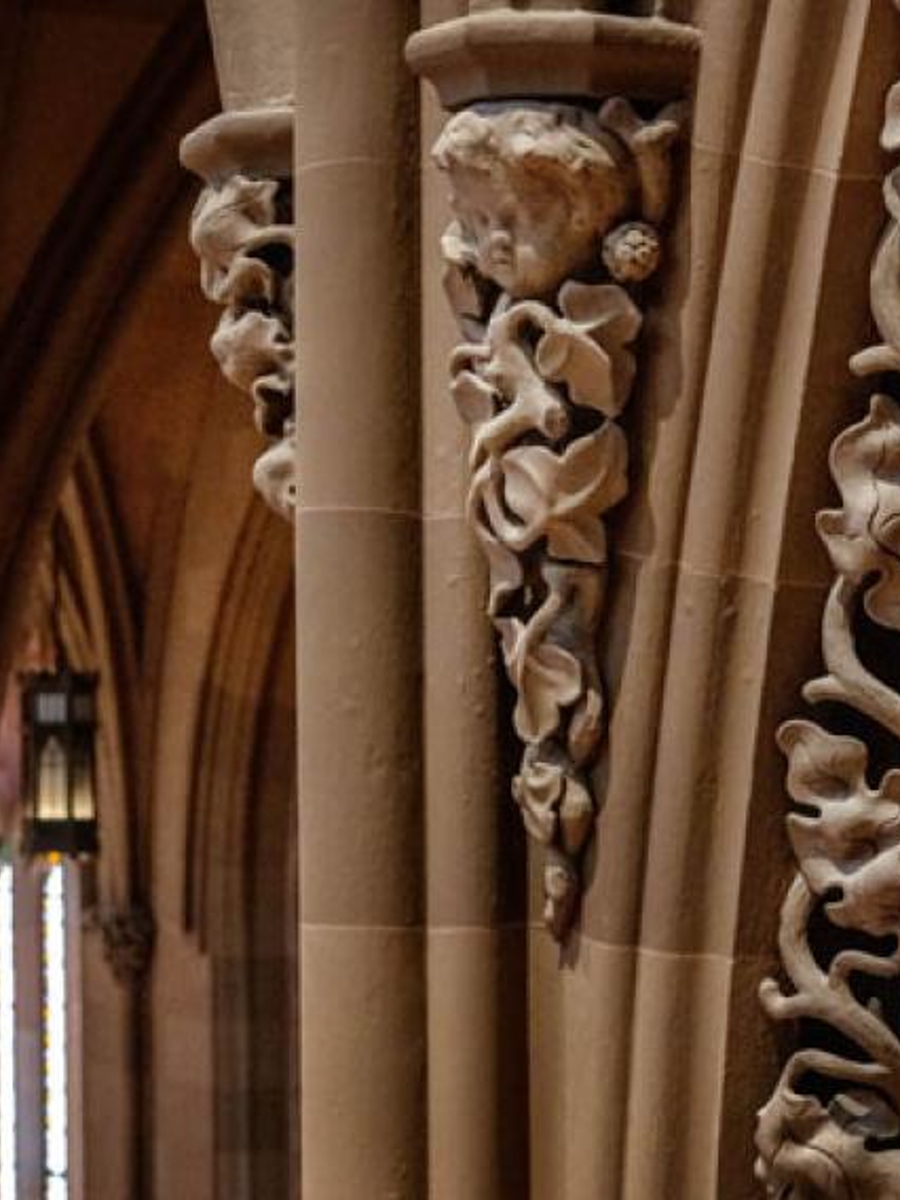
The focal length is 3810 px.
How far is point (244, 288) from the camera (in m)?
3.482
